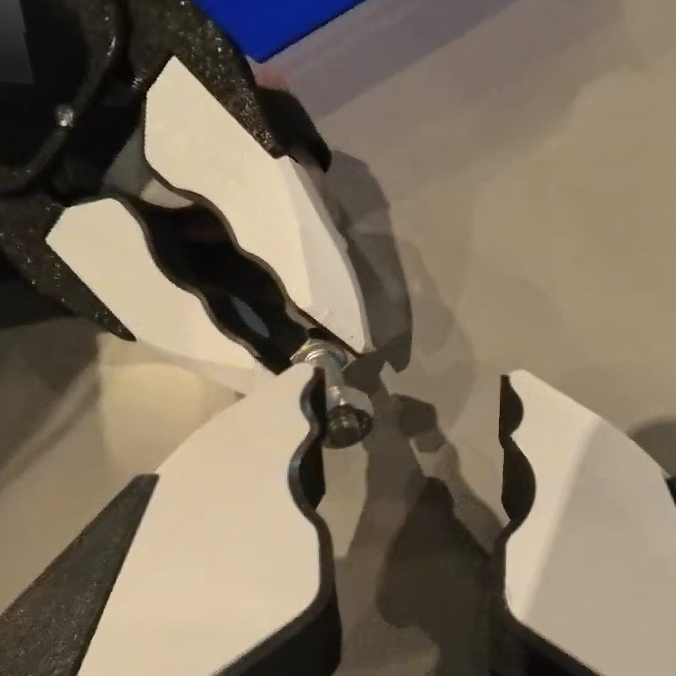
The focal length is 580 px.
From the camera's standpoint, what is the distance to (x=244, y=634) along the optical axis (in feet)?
0.213

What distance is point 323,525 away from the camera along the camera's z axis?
0.154 m

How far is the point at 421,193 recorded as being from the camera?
0.237 meters

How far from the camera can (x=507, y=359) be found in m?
0.174

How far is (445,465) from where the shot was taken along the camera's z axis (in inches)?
6.39

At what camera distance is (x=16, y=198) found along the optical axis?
0.197 m
